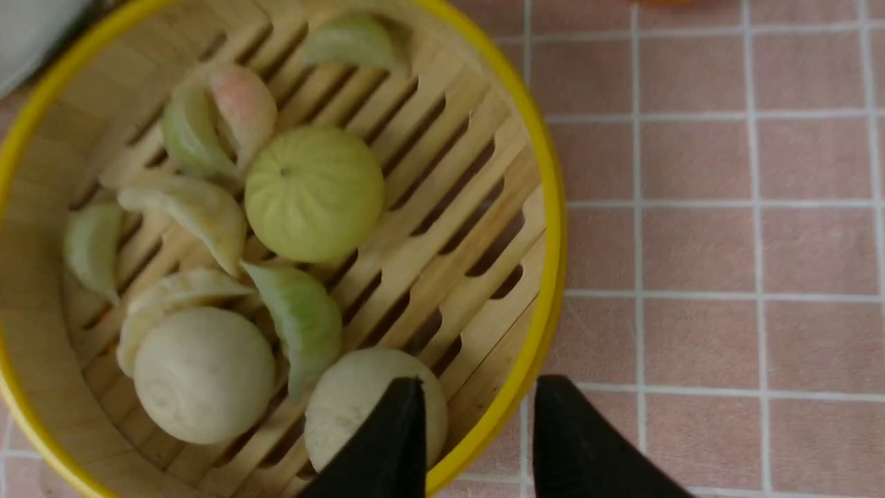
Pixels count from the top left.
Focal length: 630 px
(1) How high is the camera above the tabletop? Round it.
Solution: about 28 cm
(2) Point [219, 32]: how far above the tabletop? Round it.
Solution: about 2 cm
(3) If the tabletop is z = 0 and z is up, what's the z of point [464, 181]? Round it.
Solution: about 2 cm
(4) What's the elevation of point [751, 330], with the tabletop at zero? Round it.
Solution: about 0 cm
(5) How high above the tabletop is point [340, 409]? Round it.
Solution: about 6 cm
